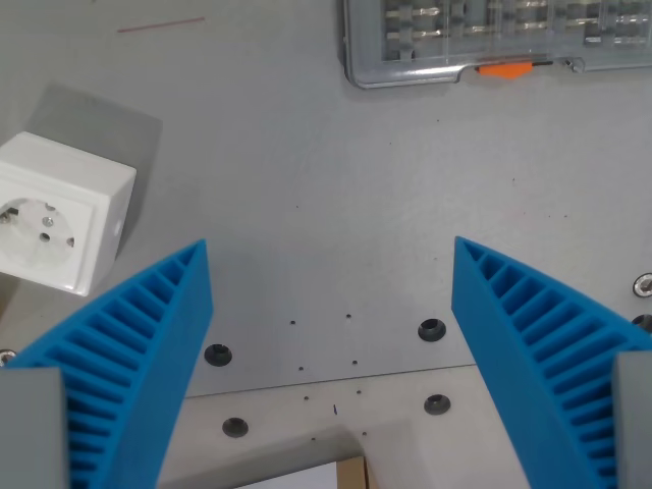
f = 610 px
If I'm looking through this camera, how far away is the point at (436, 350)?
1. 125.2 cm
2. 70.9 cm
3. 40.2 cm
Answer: 3.
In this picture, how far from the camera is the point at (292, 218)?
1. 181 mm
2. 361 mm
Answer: 2.
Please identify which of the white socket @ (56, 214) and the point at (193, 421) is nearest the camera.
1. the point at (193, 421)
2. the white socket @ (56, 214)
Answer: 2.
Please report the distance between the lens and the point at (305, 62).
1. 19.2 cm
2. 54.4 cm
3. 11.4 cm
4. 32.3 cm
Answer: 4.
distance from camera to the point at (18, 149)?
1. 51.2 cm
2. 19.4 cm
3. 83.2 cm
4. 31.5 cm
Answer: 4.
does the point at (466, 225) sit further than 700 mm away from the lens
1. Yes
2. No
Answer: 2.
